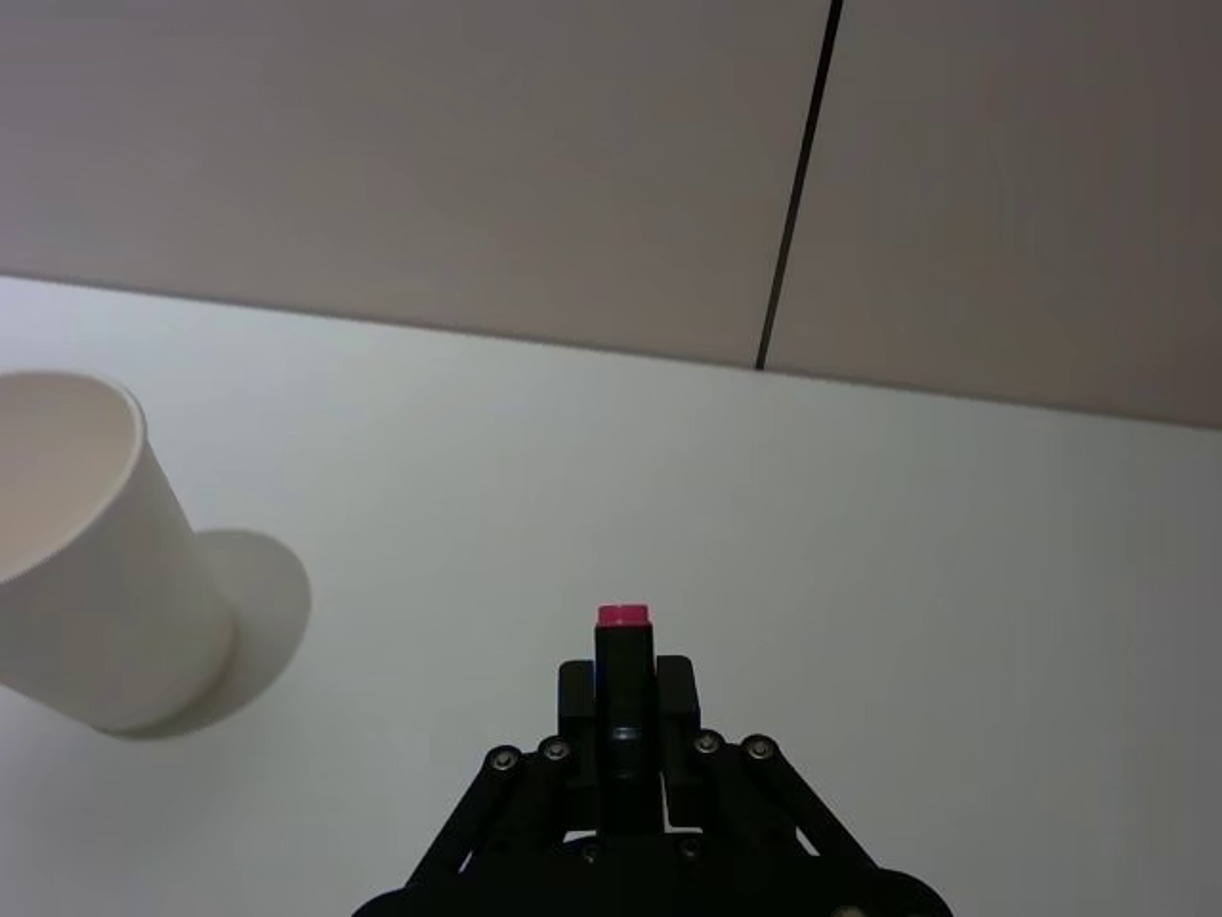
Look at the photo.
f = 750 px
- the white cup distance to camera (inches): 9.0
